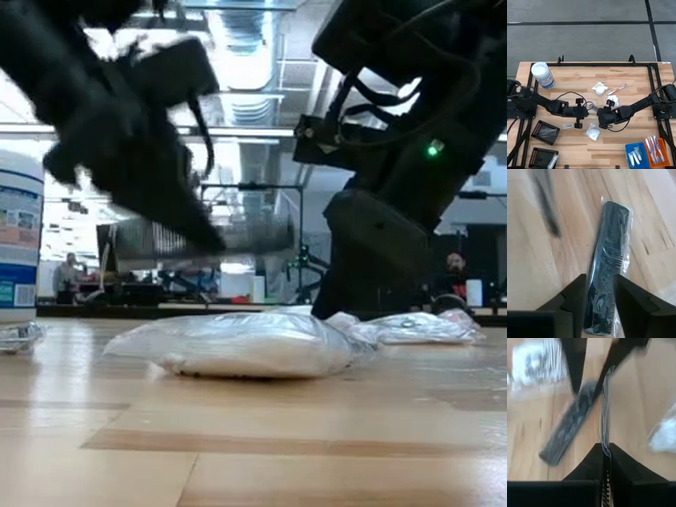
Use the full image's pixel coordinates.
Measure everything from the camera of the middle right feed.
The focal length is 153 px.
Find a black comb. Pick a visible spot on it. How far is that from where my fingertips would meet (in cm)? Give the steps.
Where the fingertips would meet: pixel (600, 280), depth ≈ 10.9 cm
Black comb: pixel (607, 249), depth ≈ 14.5 cm
Ahead = object depth − fingertip depth = 14.5 − 10.9 = 3.6 cm
Right of the fingertips ≈ 1.0 cm
Down from the fingertips ≈ -2.3 cm
Distance = √(ahead² + right² + down²) = √(3.6² + 1.0² + (-2.3)²) = 4.4 cm
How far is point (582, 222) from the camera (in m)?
0.147
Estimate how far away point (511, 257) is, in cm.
12.2
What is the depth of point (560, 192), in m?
0.150
